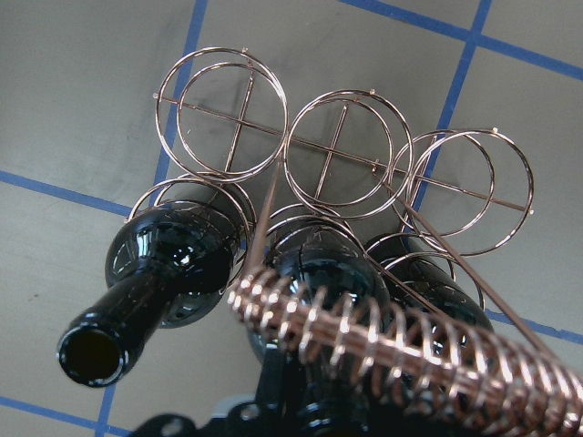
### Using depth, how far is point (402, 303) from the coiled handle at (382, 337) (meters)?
0.170 meters

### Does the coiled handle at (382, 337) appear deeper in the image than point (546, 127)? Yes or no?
No

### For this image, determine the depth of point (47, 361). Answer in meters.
0.434 meters

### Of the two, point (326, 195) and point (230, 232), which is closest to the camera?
Point (230, 232)

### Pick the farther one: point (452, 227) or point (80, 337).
Point (452, 227)

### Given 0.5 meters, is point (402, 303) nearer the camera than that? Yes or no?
Yes

